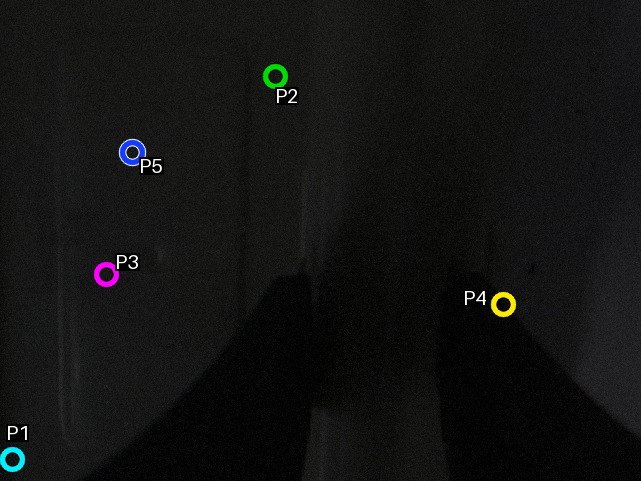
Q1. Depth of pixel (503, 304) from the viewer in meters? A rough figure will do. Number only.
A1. 0.10

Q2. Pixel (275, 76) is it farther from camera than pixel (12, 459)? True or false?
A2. false

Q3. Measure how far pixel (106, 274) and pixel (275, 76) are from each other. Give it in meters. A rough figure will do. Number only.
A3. 0.05

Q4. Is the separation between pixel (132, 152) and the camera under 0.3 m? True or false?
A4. true

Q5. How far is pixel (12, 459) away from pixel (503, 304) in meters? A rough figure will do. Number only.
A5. 0.10

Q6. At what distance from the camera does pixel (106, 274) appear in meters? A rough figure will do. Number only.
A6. 0.14

